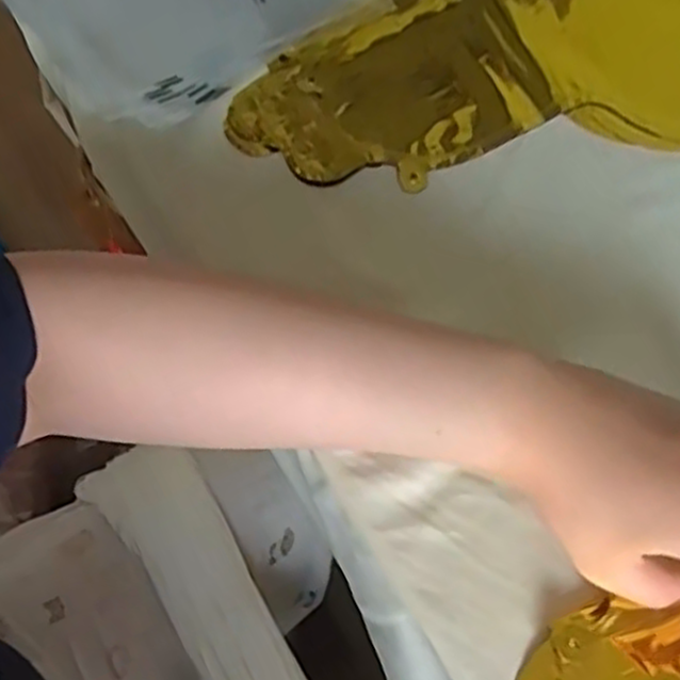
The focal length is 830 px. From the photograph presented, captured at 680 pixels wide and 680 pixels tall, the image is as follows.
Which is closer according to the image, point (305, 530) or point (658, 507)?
point (658, 507)

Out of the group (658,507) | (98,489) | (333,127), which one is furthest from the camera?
(98,489)

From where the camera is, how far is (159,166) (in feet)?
1.61

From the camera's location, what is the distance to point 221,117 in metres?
0.50

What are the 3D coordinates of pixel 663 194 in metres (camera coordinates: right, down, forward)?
(0.179, -0.077, 0.491)

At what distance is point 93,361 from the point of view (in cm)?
34.1

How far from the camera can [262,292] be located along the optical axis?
1.188 ft

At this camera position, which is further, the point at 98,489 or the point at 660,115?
the point at 98,489

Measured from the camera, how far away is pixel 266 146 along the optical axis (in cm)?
50.2

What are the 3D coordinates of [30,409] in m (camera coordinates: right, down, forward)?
(-0.136, 0.032, 0.353)

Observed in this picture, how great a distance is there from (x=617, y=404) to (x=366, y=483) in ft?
0.39

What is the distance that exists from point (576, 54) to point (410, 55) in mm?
101

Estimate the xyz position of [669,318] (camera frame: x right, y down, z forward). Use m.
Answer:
(0.170, -0.008, 0.449)

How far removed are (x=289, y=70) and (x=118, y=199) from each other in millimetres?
129

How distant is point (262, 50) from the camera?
53.4 cm

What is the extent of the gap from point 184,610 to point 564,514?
0.30 metres

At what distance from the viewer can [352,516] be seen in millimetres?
392

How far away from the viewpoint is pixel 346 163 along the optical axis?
1.621 feet

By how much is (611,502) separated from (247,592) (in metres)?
0.29

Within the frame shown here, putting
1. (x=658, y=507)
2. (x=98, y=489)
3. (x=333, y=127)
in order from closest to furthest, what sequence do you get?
(x=658, y=507) → (x=333, y=127) → (x=98, y=489)

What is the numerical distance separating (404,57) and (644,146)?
0.494 feet

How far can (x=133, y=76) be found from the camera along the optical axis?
0.51 meters
